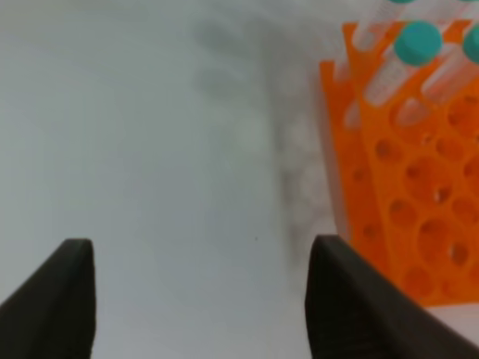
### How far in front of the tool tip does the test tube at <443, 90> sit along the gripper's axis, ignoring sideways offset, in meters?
approximately 0.219m

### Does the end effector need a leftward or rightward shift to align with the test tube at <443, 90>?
right

